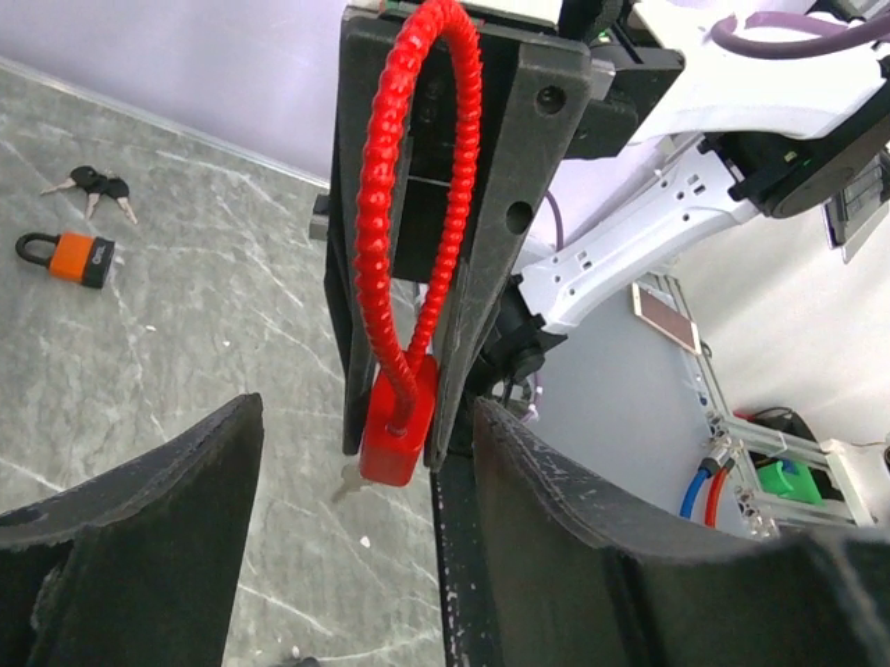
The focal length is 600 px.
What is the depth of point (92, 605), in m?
0.06
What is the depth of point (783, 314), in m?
1.62
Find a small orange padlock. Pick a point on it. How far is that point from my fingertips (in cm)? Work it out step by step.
Where the fingertips would meet: pixel (367, 407), depth ≈ 14.9 cm
Small orange padlock: pixel (79, 260), depth ≈ 50.2 cm
Forward = object depth - fingertip depth = 50.2 - 14.9 = 35.3 cm
Right of the fingertips ≈ -25.6 cm
Down from the fingertips ≈ -8.2 cm
Distance = sqrt(forward^2 + right^2 + down^2) = sqrt(35.3^2 + (-25.6)^2 + (-8.2)^2) = 44.4 cm
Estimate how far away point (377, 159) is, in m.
0.10
